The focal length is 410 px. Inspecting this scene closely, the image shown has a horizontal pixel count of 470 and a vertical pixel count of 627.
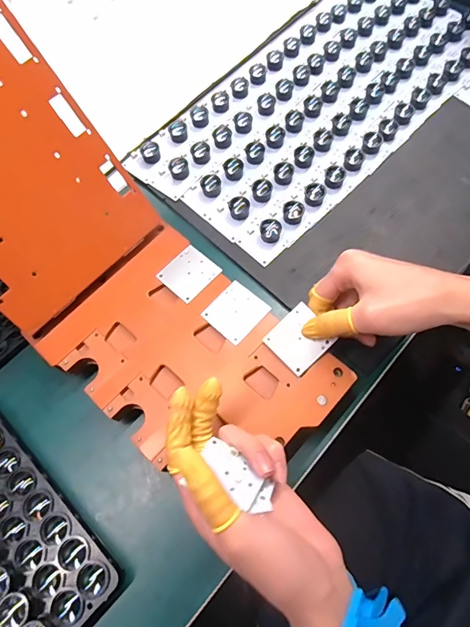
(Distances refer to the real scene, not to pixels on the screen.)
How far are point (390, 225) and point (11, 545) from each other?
45.4 cm

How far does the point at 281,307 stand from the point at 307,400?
0.105m

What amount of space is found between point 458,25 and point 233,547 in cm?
65.2

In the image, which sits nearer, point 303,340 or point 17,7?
point 303,340

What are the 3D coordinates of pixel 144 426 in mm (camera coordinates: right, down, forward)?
(-74, 93, 337)

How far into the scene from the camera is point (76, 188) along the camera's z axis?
0.355 meters

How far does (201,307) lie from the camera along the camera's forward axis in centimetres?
37.5

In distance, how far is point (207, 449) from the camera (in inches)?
11.38

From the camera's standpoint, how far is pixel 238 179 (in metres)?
0.466

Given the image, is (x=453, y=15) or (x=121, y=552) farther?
(x=453, y=15)

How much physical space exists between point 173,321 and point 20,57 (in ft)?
0.770

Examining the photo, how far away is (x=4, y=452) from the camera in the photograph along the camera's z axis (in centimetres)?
34.5

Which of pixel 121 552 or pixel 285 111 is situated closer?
pixel 121 552

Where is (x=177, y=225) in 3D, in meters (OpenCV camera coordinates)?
(-0.063, -0.096, 0.449)

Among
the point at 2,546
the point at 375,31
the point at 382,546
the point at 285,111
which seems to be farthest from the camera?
the point at 375,31

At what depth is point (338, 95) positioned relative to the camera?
510mm

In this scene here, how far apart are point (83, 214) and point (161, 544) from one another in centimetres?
28.5

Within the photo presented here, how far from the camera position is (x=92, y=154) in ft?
1.159

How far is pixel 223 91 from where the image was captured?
50.3 centimetres

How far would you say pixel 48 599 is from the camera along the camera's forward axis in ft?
0.979

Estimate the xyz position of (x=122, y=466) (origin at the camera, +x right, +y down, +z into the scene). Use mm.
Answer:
(-97, 132, 354)

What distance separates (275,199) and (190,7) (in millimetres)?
360

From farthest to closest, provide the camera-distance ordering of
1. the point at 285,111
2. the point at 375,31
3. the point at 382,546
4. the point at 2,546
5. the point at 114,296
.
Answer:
the point at 375,31 → the point at 285,111 → the point at 382,546 → the point at 114,296 → the point at 2,546
